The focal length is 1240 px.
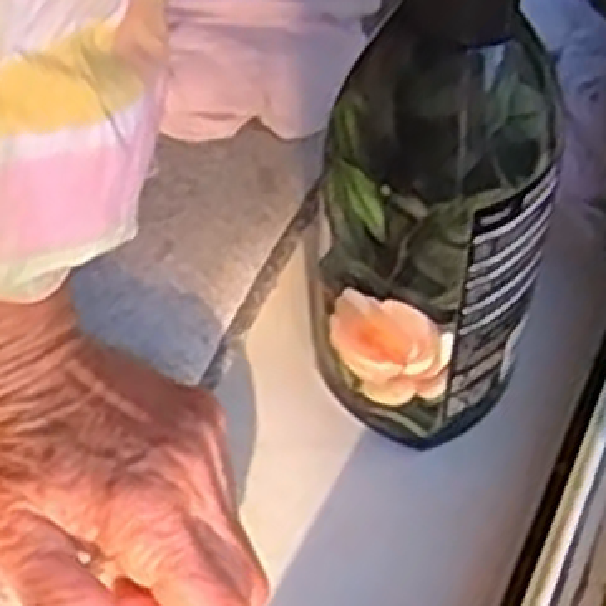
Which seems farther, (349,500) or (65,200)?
(349,500)

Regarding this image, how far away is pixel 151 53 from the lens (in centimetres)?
37.4

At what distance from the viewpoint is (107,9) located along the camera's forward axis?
13.48 inches

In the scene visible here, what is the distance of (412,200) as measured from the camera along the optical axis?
35.1 centimetres

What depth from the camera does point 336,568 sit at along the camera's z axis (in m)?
0.416

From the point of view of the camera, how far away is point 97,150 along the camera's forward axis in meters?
0.342

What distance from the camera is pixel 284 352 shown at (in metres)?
0.475

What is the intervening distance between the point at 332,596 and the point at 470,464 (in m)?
0.069

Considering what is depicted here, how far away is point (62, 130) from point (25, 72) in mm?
20

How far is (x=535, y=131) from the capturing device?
0.359 m

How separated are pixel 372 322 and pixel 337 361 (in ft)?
0.118

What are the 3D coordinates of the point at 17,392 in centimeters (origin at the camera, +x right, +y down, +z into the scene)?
(-8.4, 2.6, 37.3)

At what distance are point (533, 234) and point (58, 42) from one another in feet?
0.511

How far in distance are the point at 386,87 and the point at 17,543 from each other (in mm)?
162

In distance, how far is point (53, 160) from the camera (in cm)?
33.7

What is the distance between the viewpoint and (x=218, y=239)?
1.490 ft

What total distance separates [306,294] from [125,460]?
0.148 m

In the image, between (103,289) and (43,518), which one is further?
(103,289)

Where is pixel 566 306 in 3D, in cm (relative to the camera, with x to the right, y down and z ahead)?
(10.5, 0.1, 49.2)

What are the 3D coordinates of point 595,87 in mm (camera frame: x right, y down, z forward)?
(124, -91, 513)
